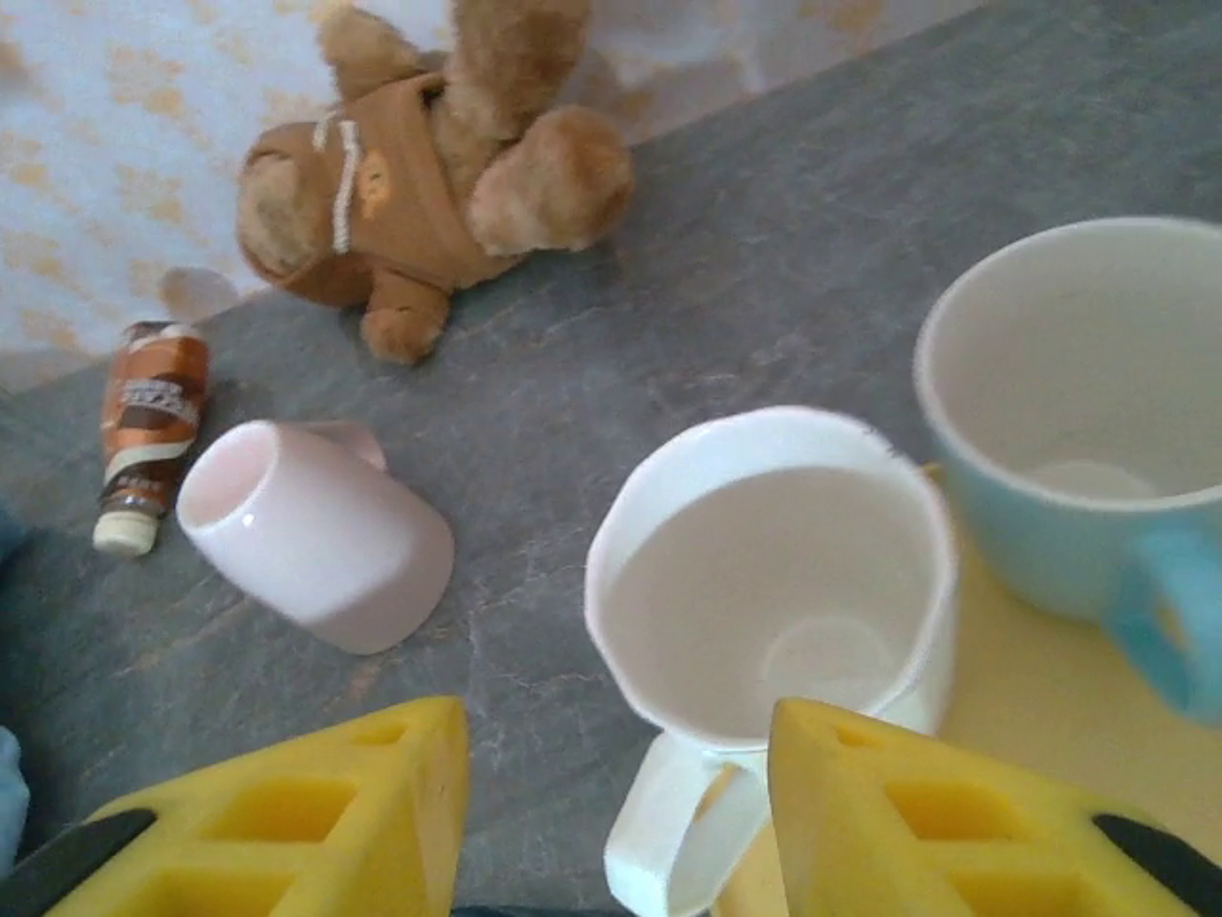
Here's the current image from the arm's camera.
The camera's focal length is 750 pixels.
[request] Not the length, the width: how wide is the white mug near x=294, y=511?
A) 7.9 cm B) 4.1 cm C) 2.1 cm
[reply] A
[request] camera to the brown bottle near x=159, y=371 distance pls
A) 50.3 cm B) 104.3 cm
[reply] A
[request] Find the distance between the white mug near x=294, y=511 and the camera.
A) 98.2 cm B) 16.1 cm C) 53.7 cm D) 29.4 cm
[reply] D
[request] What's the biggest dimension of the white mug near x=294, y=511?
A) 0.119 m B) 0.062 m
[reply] A
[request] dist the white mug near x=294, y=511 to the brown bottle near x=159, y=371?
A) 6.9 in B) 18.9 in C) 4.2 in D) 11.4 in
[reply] D
